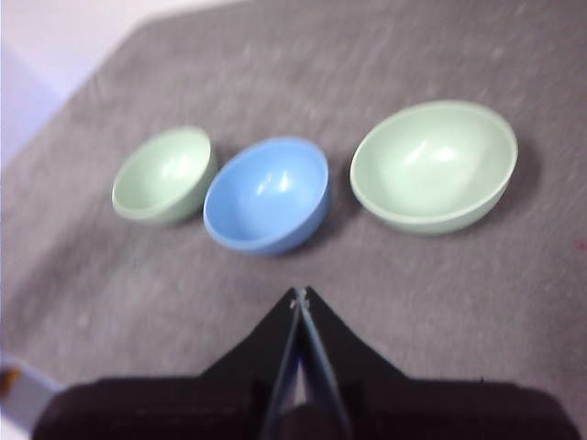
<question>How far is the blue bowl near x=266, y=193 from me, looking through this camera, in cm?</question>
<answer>46.9 cm</answer>
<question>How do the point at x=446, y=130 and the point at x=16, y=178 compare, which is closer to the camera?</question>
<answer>the point at x=446, y=130</answer>
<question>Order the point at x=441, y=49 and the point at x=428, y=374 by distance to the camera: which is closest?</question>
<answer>the point at x=428, y=374</answer>
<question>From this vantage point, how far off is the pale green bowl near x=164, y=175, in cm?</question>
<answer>54.9 cm</answer>
